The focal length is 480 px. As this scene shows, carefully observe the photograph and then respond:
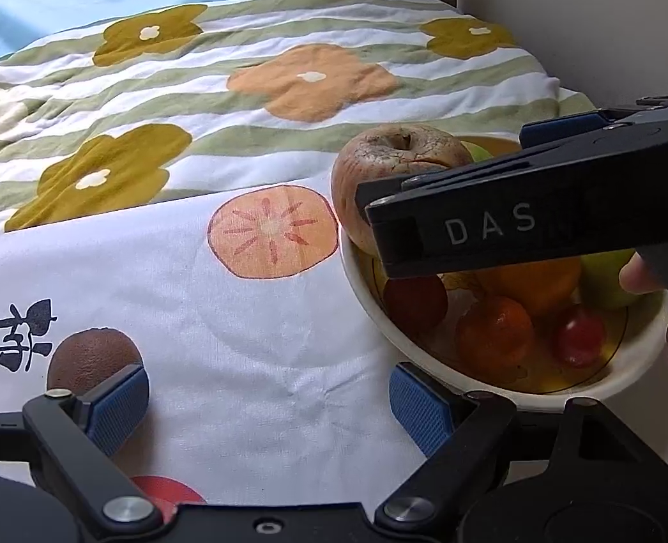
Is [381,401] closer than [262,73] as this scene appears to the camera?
Yes

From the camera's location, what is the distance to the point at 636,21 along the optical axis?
696 mm

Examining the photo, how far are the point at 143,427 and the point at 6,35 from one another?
153.7 centimetres

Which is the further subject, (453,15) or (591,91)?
(453,15)

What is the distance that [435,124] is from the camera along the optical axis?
0.694 metres

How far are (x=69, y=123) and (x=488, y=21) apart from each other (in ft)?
3.664

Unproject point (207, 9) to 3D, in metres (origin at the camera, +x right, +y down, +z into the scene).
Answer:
(-0.282, -0.622, 0.979)

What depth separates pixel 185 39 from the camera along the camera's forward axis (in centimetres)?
90.3

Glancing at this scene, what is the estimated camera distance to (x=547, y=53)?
3.269 ft

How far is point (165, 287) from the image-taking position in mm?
264

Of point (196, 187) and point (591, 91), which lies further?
point (591, 91)

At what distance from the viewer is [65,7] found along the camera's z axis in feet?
3.707

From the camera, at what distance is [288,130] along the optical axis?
0.674m

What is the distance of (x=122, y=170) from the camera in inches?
24.06

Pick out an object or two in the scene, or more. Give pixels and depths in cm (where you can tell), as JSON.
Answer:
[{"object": "brown kiwi", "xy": [92, 354], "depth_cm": 19.5}, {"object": "white cloth", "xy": [212, 332], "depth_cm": 24.5}, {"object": "apple", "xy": [389, 166]}]

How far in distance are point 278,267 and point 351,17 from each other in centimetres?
88.2

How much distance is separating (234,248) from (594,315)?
20.9 centimetres

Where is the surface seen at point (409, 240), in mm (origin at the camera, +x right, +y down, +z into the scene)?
(18, -7, 110)
